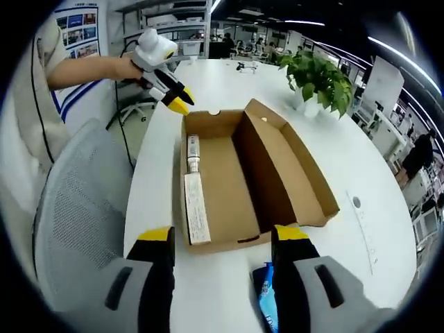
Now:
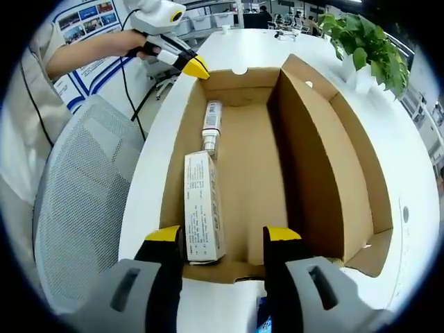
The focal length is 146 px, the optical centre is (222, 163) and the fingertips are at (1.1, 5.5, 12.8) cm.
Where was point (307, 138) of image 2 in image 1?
[263, 161]
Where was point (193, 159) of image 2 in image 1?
[190, 178]
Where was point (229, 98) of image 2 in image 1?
[204, 132]
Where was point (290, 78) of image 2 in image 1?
[250, 118]
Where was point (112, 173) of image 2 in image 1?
[103, 195]
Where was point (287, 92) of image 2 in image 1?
[248, 129]
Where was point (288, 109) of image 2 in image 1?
[249, 141]
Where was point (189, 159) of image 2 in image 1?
[187, 177]
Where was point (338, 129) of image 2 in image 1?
[285, 151]
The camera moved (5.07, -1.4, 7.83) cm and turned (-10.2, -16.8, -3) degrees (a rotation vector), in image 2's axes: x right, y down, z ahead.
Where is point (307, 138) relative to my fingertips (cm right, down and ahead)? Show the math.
Match in image 1: (263, 161)
Lens distortion: too large to triangulate
Depth by eye ≈ 15.3 cm
Right of the camera ≈ 10.3 cm
Down from the camera ≈ -3.1 cm
Offset = (right, down, depth) − fingertips = (10.3, -3.1, 15.3) − (1.1, 5.5, 12.8) = (9.2, -8.6, 2.5) cm
Between the fingers? no
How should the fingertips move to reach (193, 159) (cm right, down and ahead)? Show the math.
Match in image 1: (190, 178)
Lens distortion: small
Without the rotation = (190, 178) rotated by (10.2, 16.8, 3) degrees = (233, 151)
Shift in x = 233 − 193 = 40 px
Pixels from centre = 233 − 222 = 11 px
Depth = (focal length × move right − pixels from centre × move ahead) / shift = (146 × 5.07 − 11 × 7.83) / 40 = (740.22 − 86.13) / 40 = 654.09 / 40 = 16.4 cm
Right of the camera = (x − centre x) × depth / focal length = (193 − 222) × 16.4 / 146 = -3.3 cm
Down from the camera = (y − centre y) × depth / focal length = (159 − 163) × 16.4 / 146 = -0.4 cm
Offset = (right, down, depth) − fingertips = (-3.3, -0.4, 16.4) − (1.1, 5.5, 12.8) = (-4.4, -5.9, 3.6) cm
Between the fingers? no
